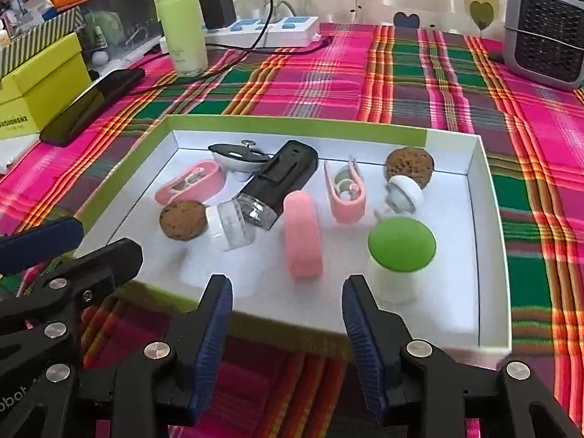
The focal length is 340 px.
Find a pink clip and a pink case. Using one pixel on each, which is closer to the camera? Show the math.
Pink clip: pixel (201, 181), depth ≈ 22.5 cm
Pink case: pixel (300, 215), depth ≈ 18.2 cm
Comparison: 18.2 < 22.5
Closer: pink case
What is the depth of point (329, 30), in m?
0.480
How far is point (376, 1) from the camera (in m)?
0.480
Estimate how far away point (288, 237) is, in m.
0.175
